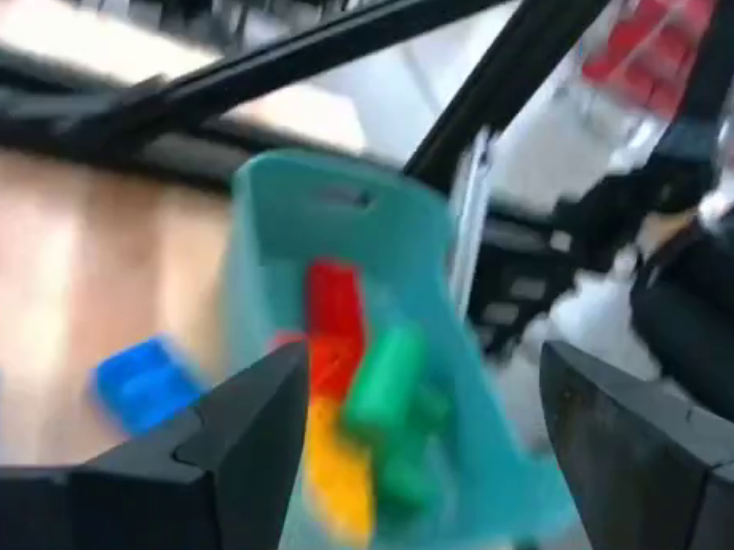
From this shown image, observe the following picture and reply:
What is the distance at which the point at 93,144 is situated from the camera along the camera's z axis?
297 mm

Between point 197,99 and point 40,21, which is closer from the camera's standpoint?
point 197,99

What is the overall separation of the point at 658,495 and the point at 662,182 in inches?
18.52

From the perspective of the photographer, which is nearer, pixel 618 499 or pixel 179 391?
pixel 618 499

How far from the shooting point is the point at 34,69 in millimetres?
311

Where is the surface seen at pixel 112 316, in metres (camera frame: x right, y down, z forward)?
(-0.127, 0.021, 0.260)

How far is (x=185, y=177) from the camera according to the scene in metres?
0.336

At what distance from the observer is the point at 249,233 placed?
23.3cm

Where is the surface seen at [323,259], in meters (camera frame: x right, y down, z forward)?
(-0.028, -0.010, 0.335)

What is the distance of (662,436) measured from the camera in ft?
0.217

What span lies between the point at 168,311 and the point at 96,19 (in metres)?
0.282

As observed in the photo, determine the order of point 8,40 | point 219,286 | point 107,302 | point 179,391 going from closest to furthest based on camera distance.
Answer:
point 179,391, point 107,302, point 219,286, point 8,40

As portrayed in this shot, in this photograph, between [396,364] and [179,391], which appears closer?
[179,391]

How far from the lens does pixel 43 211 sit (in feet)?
0.916

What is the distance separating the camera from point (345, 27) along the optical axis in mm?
274

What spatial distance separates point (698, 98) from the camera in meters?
0.453

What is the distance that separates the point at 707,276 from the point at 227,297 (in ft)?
4.913

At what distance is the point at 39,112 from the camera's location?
0.288m

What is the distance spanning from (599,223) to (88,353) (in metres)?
0.458

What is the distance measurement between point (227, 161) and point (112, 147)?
7.2 centimetres

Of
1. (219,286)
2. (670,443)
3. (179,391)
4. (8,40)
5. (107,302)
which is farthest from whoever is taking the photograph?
(8,40)

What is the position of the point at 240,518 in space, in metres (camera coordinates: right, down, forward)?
(-0.016, 0.032, 0.067)

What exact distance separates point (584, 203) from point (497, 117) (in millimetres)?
227
